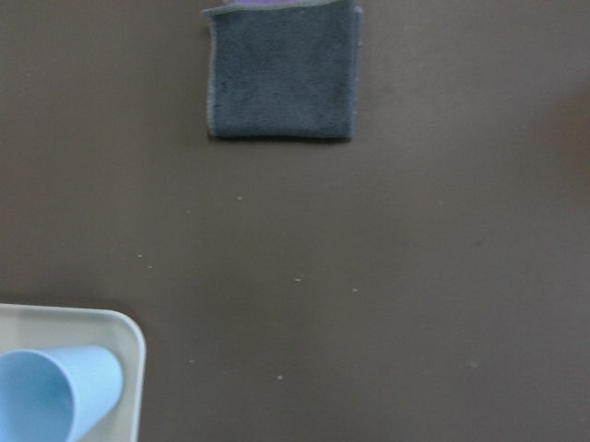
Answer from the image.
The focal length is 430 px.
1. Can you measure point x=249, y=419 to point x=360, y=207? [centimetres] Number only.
19.0
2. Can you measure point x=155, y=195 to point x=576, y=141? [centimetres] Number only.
35.2
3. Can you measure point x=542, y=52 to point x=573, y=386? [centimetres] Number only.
26.9
